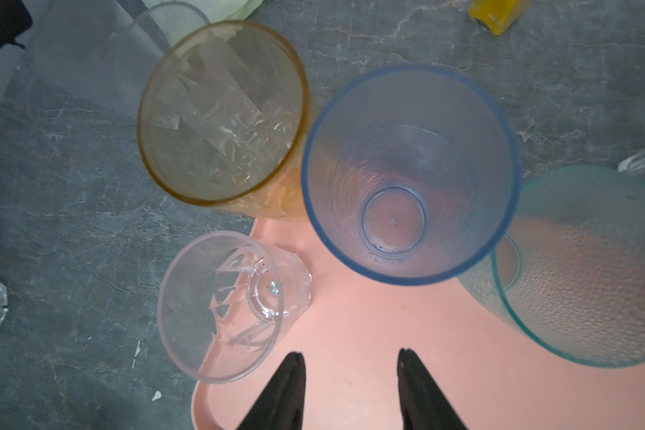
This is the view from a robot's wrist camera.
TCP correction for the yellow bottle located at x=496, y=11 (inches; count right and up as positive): (5.3, 5.6)
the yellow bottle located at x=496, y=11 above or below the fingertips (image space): above
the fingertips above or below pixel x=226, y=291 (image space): below
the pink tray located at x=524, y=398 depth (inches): 7.9
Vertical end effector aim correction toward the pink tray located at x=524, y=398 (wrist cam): down
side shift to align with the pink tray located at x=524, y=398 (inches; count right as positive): 5.6
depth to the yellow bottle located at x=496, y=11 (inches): 8.9
